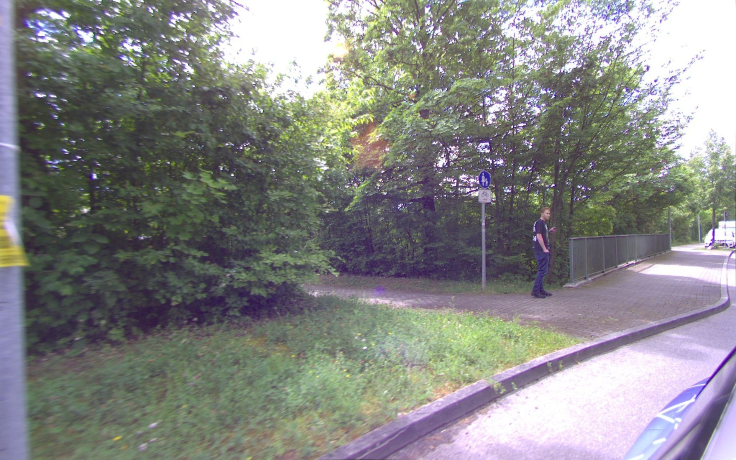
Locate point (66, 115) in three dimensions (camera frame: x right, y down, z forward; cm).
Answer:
(-272, -97, 349)

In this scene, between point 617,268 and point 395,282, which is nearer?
point 395,282

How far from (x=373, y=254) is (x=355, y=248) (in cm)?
81

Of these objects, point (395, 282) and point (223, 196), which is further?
point (395, 282)

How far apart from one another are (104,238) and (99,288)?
2.21 feet

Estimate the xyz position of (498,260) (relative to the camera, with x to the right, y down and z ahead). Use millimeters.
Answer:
(3765, 922, 10544)

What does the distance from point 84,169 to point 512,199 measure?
10675 mm

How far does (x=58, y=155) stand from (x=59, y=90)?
795mm

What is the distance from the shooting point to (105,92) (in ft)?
10.8

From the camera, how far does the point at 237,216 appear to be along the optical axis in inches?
197

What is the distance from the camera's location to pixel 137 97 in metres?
3.30

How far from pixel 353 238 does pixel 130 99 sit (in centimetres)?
984

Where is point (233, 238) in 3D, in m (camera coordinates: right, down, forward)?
(-1.67, 0.16, 4.92)

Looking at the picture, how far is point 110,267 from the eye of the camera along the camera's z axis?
4.10m

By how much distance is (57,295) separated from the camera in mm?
3646

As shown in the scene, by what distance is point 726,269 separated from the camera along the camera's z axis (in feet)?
44.6

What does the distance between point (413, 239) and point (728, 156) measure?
2891 cm

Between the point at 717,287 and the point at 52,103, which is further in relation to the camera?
the point at 717,287

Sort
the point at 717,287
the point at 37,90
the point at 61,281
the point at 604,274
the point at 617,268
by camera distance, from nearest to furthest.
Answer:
1. the point at 37,90
2. the point at 61,281
3. the point at 717,287
4. the point at 604,274
5. the point at 617,268

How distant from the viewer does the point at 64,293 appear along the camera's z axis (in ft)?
12.1

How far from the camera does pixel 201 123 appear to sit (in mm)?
4380

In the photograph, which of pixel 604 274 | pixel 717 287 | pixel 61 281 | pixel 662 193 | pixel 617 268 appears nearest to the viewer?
pixel 61 281

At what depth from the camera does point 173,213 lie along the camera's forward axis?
4.19 meters
